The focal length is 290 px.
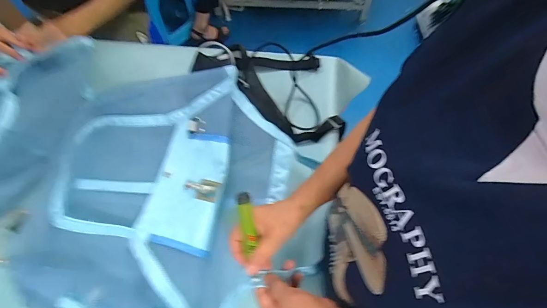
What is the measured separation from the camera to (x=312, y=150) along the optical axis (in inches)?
23.09

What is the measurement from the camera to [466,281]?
184mm

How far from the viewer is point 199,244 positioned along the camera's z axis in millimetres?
468

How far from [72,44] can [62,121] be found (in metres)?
0.168

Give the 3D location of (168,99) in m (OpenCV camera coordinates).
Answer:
(-0.218, -0.113, 0.609)

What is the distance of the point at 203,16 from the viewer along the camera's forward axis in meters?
1.572

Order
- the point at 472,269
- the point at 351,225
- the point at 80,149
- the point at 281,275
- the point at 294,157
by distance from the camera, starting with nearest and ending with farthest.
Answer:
the point at 472,269 < the point at 351,225 < the point at 281,275 < the point at 294,157 < the point at 80,149

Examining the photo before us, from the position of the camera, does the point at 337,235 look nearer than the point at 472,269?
No

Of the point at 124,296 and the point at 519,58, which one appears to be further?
the point at 124,296

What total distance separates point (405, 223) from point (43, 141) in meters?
0.629

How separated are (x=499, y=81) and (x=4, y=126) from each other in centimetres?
77.5

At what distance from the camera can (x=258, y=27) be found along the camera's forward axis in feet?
5.856

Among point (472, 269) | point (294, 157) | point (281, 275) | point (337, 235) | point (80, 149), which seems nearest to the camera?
point (472, 269)

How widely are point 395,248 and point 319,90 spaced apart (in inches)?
20.61

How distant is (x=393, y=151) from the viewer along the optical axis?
9.63 inches

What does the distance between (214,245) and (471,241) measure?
37.2 cm

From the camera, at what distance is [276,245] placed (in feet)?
1.192

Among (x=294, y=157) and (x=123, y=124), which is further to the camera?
(x=123, y=124)

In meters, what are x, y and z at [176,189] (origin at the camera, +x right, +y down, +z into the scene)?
(-0.168, 0.061, 0.509)

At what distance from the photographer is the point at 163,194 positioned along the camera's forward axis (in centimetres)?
51.3

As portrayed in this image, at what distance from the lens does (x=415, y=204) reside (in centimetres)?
22.3

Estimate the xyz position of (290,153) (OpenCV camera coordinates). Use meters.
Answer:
(0.029, 0.000, 0.498)

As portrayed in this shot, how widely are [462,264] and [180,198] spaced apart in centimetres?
41.6
